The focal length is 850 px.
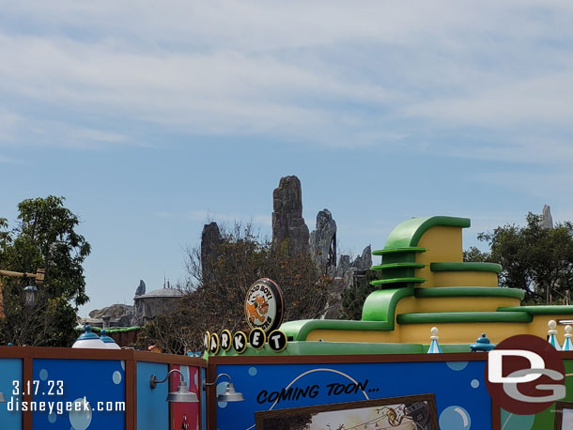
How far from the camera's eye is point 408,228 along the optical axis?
22250 mm

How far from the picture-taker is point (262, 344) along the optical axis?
57.5 ft

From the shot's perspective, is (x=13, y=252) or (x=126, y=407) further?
(x=13, y=252)

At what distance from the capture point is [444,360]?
14.3 metres

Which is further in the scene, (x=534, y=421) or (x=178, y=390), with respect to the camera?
(x=534, y=421)

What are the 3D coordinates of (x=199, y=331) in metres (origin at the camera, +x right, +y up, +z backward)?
(-5.32, -7.16, -51.88)

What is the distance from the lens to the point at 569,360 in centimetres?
1502

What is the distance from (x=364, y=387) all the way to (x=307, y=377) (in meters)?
0.98

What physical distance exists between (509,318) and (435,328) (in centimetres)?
270

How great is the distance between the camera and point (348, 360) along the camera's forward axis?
13.8 meters

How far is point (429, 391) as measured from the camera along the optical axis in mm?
14109

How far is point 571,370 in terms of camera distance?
49.1 feet

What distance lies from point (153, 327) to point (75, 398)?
163ft

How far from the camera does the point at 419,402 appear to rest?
1391 cm

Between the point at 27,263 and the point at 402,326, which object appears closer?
the point at 402,326

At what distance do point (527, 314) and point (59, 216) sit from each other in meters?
40.5

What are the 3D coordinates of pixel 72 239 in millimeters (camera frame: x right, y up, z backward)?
(-14090, -1641, -55844)

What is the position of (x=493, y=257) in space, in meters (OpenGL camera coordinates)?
(17.04, -3.52, -69.69)

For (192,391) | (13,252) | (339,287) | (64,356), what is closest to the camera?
(64,356)

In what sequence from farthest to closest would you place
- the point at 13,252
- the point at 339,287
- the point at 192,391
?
1. the point at 339,287
2. the point at 13,252
3. the point at 192,391

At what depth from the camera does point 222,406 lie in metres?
13.3

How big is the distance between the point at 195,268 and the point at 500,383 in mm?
46987

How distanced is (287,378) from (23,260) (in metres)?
40.6
